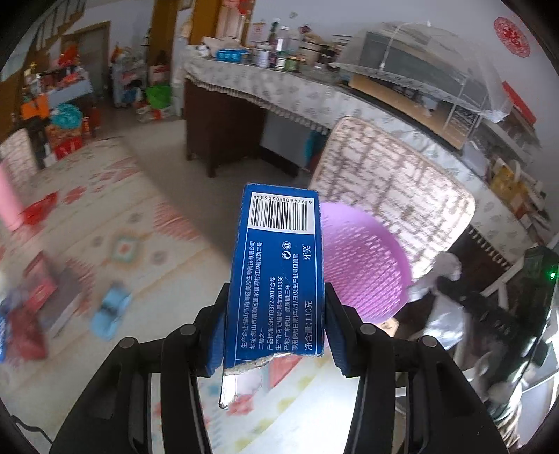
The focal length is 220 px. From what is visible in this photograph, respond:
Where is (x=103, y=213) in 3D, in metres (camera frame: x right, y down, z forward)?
(-0.286, -0.032, 0.265)

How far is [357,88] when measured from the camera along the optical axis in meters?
0.67

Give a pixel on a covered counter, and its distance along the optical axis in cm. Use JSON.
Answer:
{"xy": [280, 94], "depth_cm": 82.4}

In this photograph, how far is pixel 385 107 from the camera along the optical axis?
633 mm

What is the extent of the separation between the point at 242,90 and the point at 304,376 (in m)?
1.18

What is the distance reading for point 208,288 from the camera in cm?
23.4

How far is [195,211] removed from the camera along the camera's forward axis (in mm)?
1318

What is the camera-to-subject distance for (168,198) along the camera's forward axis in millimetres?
315

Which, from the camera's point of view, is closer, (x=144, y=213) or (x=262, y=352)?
(x=262, y=352)

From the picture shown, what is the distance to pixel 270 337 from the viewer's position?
0.288 feet

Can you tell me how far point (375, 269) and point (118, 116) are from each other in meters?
3.66

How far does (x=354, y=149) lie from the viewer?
1.530ft

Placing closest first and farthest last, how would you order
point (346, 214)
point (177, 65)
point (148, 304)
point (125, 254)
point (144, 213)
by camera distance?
1. point (148, 304)
2. point (125, 254)
3. point (144, 213)
4. point (346, 214)
5. point (177, 65)

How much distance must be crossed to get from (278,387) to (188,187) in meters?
1.52

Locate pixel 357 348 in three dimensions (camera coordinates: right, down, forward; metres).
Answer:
(0.030, 0.043, 0.068)

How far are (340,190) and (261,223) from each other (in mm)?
460

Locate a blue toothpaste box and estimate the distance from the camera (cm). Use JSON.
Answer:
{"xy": [278, 265], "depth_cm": 10.5}

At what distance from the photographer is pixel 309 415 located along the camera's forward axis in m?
0.16

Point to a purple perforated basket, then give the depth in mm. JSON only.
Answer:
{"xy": [363, 265], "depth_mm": 399}

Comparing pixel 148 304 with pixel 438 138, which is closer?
pixel 148 304
